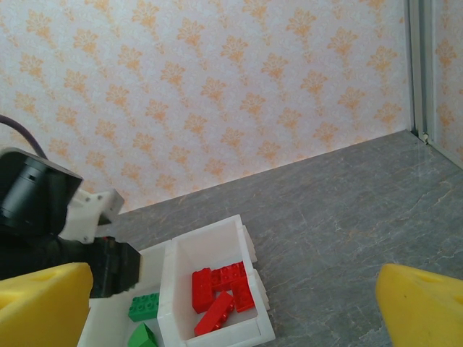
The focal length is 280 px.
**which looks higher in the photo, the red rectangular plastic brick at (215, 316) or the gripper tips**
In the photo, the gripper tips appear higher than the red rectangular plastic brick at (215, 316).

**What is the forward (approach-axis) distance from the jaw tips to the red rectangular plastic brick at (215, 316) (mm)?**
Estimated 183 mm.

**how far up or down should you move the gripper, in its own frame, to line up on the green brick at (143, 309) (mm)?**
The gripper's vertical error to the green brick at (143, 309), expressed in its own frame, is 312 mm down.

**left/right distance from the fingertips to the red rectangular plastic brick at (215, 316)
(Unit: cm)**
For the red rectangular plastic brick at (215, 316): 2.5 cm left.

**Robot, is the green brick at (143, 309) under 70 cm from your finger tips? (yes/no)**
yes

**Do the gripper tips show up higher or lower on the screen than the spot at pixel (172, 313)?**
In the image, the gripper tips appear higher than the spot at pixel (172, 313).

